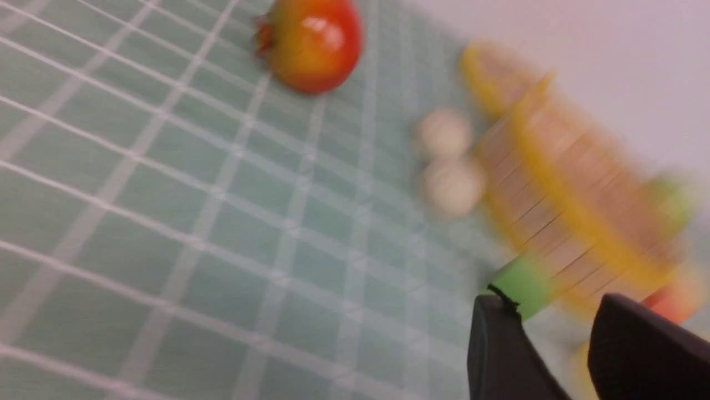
[INFO] camera-to-point at (x=313, y=267) distance: 26.8 cm.
[INFO] the point at (x=342, y=352) camera depth: 24.3 cm.
[INFO] the point at (x=69, y=210) camera depth: 22.1 cm.
[INFO] farther object (the point at (x=14, y=100) | the point at (x=9, y=346)): The point at (x=14, y=100).
